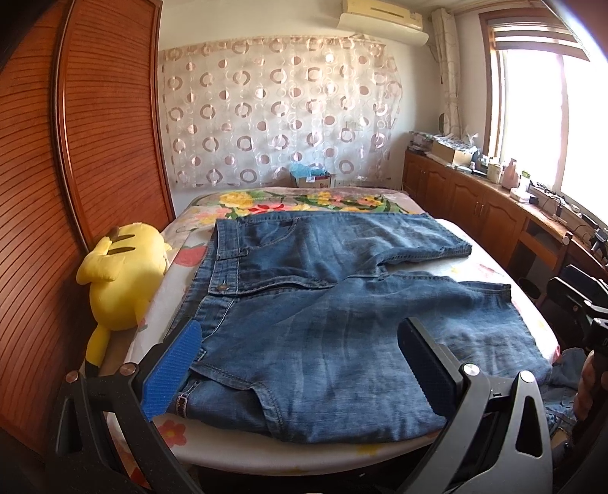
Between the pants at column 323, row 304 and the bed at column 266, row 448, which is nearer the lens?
bed

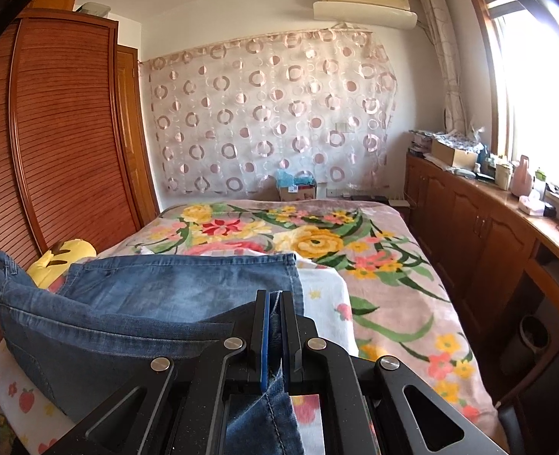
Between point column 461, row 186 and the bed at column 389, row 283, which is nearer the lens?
bed at column 389, row 283

